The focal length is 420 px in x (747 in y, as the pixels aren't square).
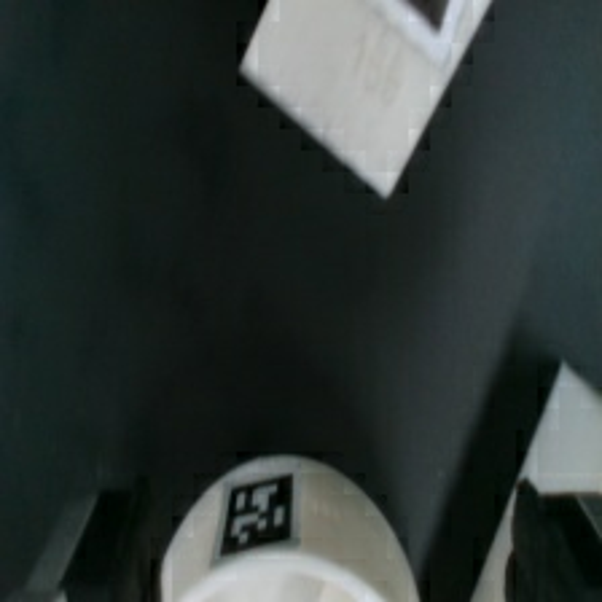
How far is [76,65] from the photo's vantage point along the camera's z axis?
0.397 feet

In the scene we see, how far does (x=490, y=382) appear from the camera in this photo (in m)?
0.14

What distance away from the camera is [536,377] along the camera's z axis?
0.14 meters

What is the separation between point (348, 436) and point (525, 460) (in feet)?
0.19

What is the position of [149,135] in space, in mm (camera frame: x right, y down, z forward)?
(-45, -26, 124)

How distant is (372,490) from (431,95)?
8.1cm

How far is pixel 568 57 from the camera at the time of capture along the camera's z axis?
0.397ft

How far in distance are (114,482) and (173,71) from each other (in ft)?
0.26

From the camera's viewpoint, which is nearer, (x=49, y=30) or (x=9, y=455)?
(x=49, y=30)

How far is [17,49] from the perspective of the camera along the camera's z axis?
12.0 centimetres

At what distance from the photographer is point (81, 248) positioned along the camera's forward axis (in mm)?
129

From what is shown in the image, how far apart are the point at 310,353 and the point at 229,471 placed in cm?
3.5

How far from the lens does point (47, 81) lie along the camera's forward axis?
122 millimetres

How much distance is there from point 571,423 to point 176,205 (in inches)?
4.78

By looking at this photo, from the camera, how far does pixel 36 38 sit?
0.12 m

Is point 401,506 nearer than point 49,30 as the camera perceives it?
No

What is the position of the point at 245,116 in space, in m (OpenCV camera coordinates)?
(-0.017, -0.029, 0.123)

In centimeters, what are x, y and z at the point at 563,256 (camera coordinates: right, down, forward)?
(7.9, -0.7, 13.0)

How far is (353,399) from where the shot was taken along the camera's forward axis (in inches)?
5.39
